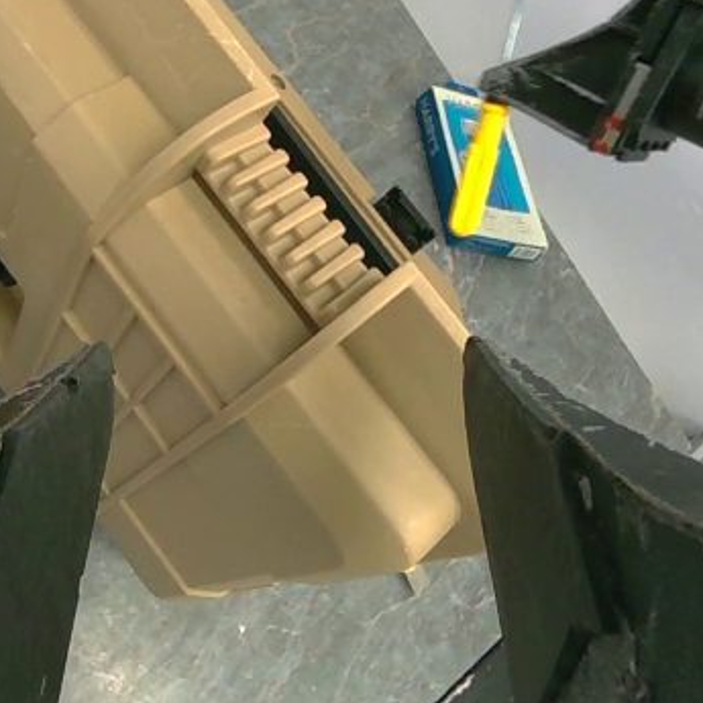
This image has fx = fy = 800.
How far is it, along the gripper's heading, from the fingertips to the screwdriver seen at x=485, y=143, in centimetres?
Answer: 28.0 cm
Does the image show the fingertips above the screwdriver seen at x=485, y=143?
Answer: no
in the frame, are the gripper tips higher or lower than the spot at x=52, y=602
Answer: higher
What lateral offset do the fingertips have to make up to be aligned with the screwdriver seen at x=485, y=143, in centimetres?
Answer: 11.6 cm to the right
